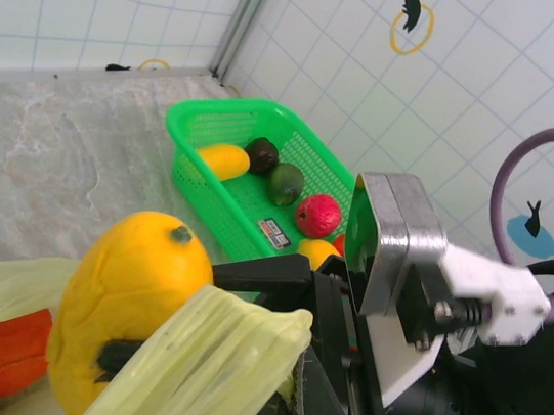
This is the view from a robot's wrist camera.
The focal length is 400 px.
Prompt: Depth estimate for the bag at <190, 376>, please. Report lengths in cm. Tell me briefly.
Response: The z-distance from the camera to the bag at <190, 376> is 7.7 centimeters.

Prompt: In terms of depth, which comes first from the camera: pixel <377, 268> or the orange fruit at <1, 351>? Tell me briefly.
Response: Of pixel <377, 268> and the orange fruit at <1, 351>, the camera is closer to pixel <377, 268>.

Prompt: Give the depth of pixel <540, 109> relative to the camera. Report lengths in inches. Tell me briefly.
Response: The camera is separated from pixel <540, 109> by 23.4 inches.

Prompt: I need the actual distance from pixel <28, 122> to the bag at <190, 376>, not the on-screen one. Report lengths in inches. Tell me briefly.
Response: A string stretched from pixel <28, 122> to the bag at <190, 376> would measure 21.7 inches.

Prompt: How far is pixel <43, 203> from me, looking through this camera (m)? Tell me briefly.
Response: Seen from the camera, pixel <43, 203> lies at a depth of 0.451 meters.

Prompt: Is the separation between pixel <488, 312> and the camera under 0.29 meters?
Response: Yes

